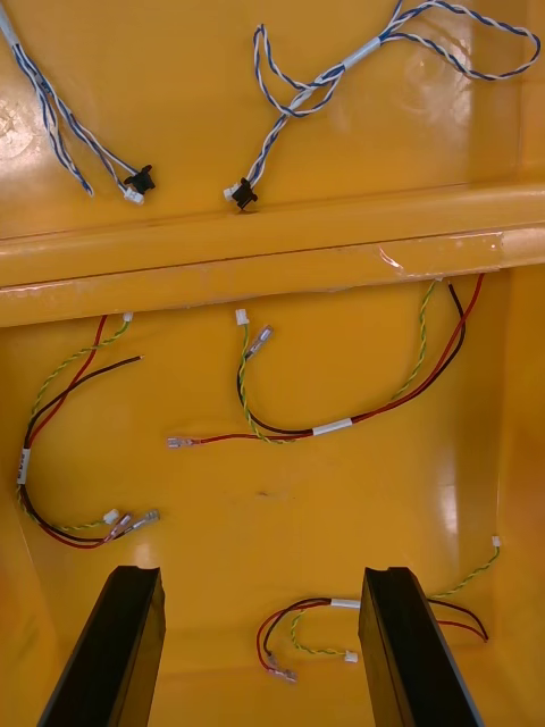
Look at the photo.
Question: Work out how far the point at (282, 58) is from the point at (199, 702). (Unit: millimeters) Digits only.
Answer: 389

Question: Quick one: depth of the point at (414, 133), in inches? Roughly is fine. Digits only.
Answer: 9

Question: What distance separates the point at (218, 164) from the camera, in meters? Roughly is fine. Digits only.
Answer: 0.22

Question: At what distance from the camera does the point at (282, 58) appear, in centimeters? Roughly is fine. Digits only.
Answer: 21

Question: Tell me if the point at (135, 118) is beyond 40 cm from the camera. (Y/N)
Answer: N.

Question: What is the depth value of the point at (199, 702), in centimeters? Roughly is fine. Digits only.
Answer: 30

